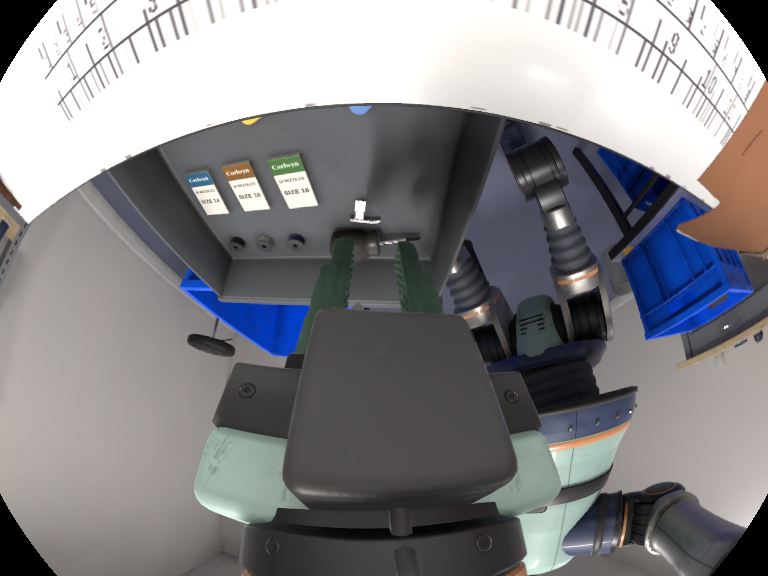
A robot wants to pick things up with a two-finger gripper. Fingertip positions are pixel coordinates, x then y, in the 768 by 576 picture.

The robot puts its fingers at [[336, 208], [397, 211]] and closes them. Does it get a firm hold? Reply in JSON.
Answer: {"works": true}

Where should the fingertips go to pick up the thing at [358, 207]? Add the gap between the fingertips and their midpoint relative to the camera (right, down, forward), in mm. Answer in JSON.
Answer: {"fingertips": [[340, 207], [393, 211]], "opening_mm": 50, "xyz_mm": [-16, -74, 240]}

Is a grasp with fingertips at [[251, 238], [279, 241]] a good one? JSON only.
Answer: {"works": true}

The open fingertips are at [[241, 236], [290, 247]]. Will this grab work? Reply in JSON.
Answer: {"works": false, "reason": "blocked"}

